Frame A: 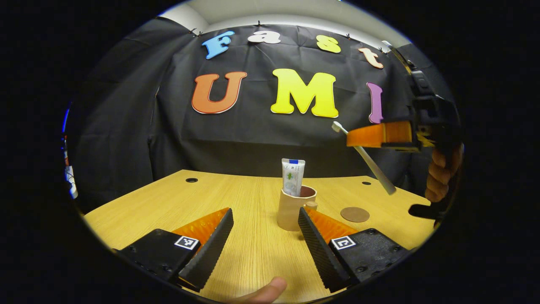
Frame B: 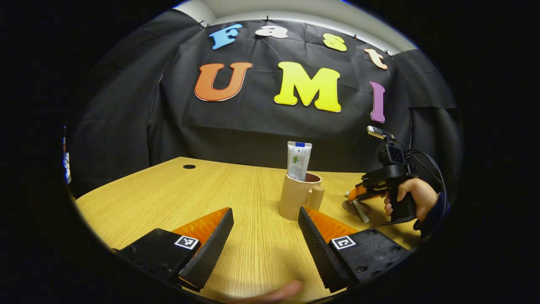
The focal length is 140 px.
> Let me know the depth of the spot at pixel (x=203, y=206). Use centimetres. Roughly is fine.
around 24 cm
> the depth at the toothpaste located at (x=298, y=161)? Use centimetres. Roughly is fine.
around 24 cm
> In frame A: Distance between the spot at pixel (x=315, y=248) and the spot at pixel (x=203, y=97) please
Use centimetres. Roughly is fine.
around 74 cm
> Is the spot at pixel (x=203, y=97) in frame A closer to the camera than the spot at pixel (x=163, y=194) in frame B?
nope
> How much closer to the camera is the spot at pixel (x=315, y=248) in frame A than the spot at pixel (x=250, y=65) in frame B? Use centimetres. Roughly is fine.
47 cm
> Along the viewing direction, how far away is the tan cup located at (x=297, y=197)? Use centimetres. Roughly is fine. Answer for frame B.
around 23 cm
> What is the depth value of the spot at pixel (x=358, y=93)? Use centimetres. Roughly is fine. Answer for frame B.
around 55 cm
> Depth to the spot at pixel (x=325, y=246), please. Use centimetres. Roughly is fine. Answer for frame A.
around 7 cm
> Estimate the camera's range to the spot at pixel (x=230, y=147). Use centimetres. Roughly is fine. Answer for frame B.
around 60 cm
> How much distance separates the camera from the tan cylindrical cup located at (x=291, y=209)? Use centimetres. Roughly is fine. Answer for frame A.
around 24 cm
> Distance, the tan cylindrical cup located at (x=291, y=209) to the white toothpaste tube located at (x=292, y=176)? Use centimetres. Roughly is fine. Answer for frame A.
around 7 cm
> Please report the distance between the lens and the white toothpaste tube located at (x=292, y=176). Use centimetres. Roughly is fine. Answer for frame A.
around 24 cm
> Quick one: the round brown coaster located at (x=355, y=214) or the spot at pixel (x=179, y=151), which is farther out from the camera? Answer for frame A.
the spot at pixel (x=179, y=151)
